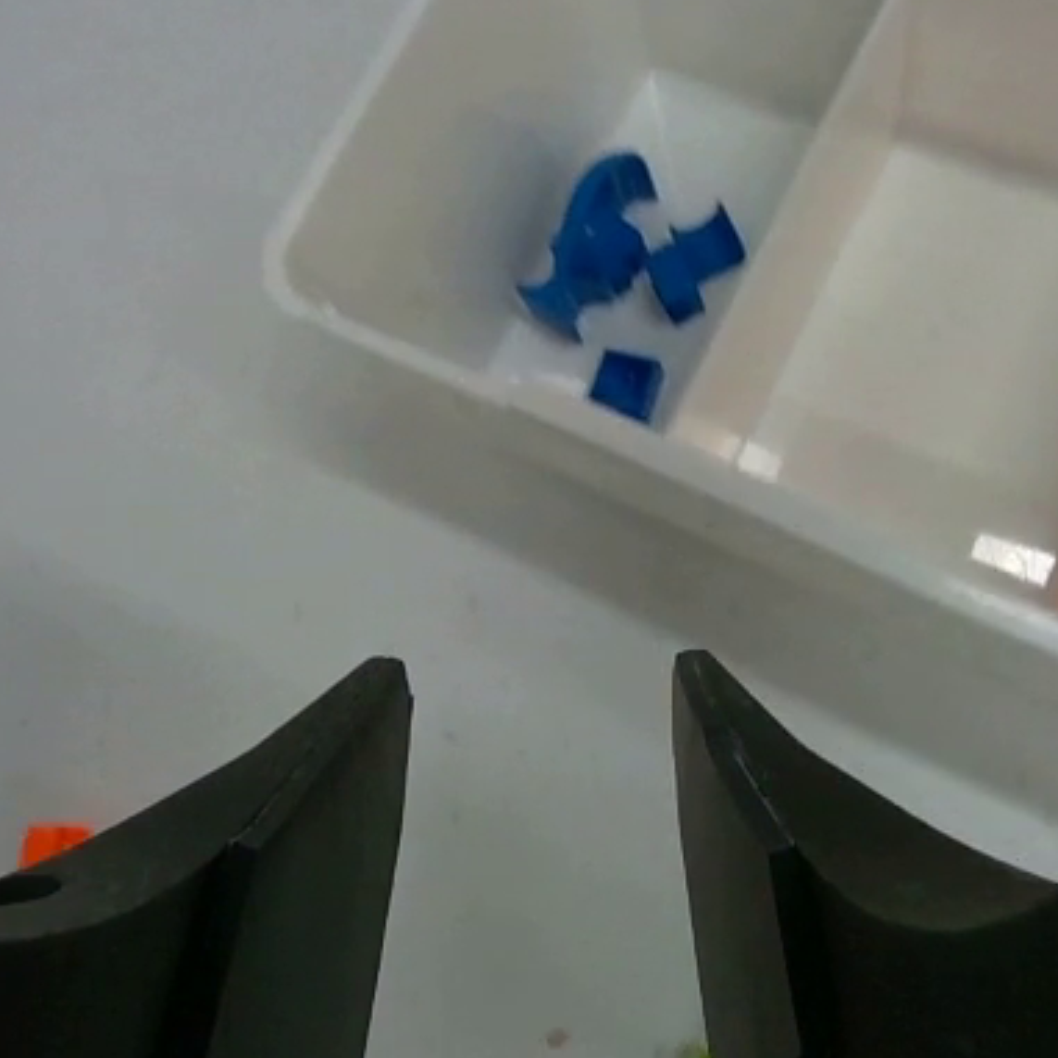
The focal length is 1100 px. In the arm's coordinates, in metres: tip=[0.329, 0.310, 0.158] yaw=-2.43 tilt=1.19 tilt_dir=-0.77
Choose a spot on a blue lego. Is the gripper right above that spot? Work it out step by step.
Blue lego: at (703, 251)
Going straight down, the gripper lands at: (684, 767)
Gap right in the image ≈ 0.013 m
Gap up in the image ≈ 0.135 m
Image right, in the arm's axes = (cos(yaw), sin(yaw)) = (cos(-2.43), sin(-2.43)) = (-0.757, -0.653)
Image up, in the arm's axes = (-sin(yaw), cos(yaw)) = (0.653, -0.757)
Move = gap right × image right + gap up × image up = 0.013 × (-0.757, -0.653) + 0.135 × (0.653, -0.757) = (0.078, -0.111) m
Goal = tip + move = (0.329, 0.310) + (0.078, -0.111) = (0.407, 0.199) m
Distance to move = √(0.078² + (-0.111)²) = 0.136 m
Lined up (within 0.02 m)? 0.136 ≥ 0.02, so no
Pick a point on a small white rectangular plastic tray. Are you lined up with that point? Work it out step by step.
Small white rectangular plastic tray: at (1001, 112)
Going straight down, the gripper lands at: (684, 767)
Gap right in the image ≈ 0.090 m
Gap up in the image ≈ 0.152 m
Image right, in the arm's axes = (cos(yaw), sin(yaw)) = (cos(-2.43), sin(-2.43)) = (-0.757, -0.653)
Image up, in the arm's axes = (-sin(yaw), cos(yaw)) = (0.653, -0.757)
Move = gap right × image right + gap up × image up = 0.090 × (-0.757, -0.653) + 0.152 × (0.653, -0.757) = (0.031, -0.174) m
Goal = tip + move = (0.329, 0.310) + (0.031, -0.174) = (0.360, 0.136) m
Distance to move = √(0.031² + (-0.174)²) = 0.177 m
Lined up (within 0.02 m)? 0.177 ≥ 0.02, so no
